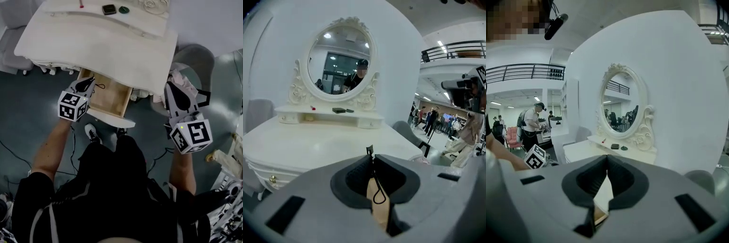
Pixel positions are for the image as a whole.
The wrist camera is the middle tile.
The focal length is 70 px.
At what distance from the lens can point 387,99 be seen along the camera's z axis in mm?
612

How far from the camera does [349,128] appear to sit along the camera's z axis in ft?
1.487

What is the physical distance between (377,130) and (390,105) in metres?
0.306

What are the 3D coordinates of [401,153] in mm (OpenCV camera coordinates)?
(170, 152, 294)

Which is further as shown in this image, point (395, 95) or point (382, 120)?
point (395, 95)

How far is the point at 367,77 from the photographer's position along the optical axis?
0.465 metres

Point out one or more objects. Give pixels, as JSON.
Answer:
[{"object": "thin black cord", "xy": [379, 195]}]

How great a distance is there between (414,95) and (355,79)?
683mm

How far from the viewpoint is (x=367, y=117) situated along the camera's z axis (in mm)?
458

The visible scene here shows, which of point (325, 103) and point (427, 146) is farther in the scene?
point (427, 146)

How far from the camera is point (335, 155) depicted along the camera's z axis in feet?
0.782

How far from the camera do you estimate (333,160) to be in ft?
0.719

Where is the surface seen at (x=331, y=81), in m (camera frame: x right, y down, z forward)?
(-0.239, -0.283, 0.452)

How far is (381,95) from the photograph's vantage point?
58.2 cm

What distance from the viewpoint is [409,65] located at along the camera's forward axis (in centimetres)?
53.8

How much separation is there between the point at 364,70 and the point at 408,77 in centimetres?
48.5

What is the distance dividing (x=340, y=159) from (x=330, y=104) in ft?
1.238
